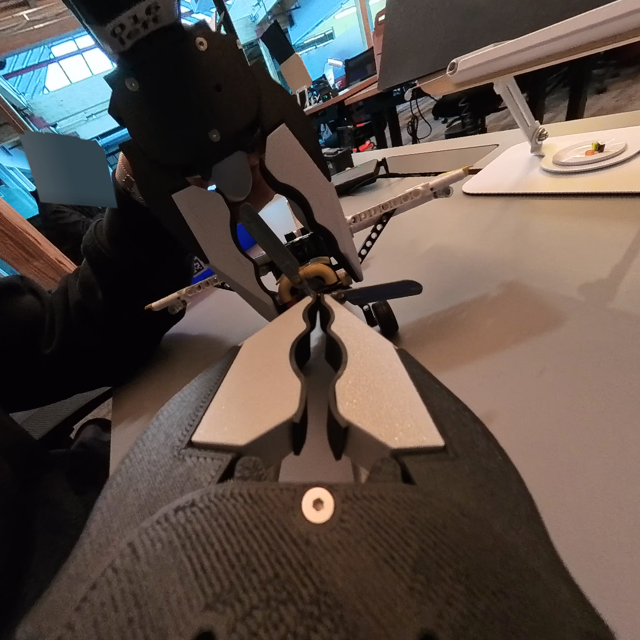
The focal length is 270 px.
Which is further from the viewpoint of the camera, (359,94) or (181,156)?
(359,94)

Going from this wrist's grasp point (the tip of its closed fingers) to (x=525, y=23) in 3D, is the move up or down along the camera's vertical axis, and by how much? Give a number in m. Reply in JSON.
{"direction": "up", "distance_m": 0.249}

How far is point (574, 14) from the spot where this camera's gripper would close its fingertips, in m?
0.31

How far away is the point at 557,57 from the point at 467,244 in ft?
0.53

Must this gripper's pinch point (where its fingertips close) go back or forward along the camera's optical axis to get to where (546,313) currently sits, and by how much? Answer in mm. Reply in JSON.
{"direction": "forward", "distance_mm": 45}

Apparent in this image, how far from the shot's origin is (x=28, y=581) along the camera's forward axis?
7.53 inches

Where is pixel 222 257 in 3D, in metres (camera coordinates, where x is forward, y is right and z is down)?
(0.158, -0.057, -0.037)

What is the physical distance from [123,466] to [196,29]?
0.645 feet

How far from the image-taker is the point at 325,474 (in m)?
0.17

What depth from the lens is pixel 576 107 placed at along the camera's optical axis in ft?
4.50

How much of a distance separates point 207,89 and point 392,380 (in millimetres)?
172

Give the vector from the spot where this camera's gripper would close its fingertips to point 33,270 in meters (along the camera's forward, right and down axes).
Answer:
(1.277, -1.524, -0.251)

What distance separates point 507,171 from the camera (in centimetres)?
36.6

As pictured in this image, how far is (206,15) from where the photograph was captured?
4547mm

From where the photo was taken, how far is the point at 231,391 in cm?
7.8

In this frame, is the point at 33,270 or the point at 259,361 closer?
the point at 259,361

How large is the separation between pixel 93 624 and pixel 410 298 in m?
0.26

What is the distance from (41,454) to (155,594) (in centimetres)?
34.7

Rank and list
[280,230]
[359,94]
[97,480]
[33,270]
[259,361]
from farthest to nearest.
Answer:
[359,94] > [33,270] > [280,230] > [97,480] > [259,361]

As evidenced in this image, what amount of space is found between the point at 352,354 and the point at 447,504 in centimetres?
4.9

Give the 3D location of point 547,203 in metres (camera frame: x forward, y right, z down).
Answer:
(0.290, 0.246, -0.126)

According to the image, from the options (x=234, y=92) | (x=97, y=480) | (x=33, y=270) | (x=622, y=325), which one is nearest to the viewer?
(x=234, y=92)

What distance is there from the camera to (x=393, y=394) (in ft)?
0.25

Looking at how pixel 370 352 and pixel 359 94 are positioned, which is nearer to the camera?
pixel 370 352

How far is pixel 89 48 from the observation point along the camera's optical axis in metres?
4.42

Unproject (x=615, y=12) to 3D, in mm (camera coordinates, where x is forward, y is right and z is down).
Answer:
(188, 206, -215)

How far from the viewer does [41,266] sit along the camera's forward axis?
144.0 cm
